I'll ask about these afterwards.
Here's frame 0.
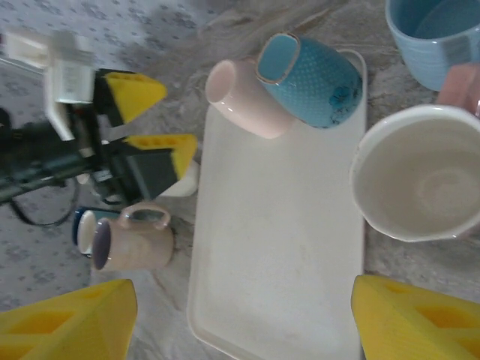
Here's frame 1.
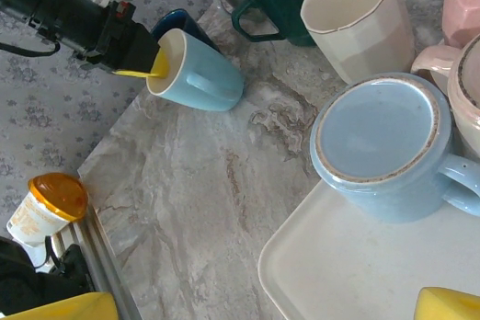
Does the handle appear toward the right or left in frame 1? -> right
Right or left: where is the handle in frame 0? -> left
